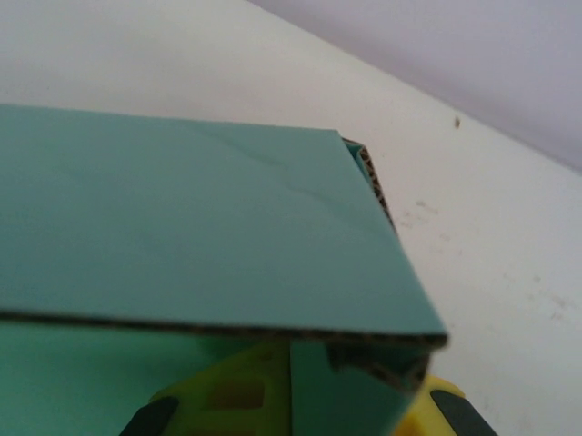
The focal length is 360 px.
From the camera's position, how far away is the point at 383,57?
365mm

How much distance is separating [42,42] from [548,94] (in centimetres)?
44.5

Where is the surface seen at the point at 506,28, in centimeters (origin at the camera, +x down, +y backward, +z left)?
(-17.0, -31.5, -19.2)

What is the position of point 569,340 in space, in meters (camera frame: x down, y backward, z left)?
(0.100, -0.285, -0.225)

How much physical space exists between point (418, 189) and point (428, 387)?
0.848ft

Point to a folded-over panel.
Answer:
(200,226)

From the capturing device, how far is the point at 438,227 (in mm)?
293

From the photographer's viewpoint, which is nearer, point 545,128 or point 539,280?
point 539,280

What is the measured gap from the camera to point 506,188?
0.340 meters

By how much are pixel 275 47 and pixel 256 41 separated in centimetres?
1.7

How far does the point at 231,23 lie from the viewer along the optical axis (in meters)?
0.316

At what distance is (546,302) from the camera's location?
295 millimetres

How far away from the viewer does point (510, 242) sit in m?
0.312

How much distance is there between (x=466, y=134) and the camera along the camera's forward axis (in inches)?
13.97

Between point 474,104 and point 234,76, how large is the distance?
259 millimetres

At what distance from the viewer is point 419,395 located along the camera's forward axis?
62 millimetres

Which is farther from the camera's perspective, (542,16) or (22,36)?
(542,16)

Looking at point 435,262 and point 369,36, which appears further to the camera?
point 369,36
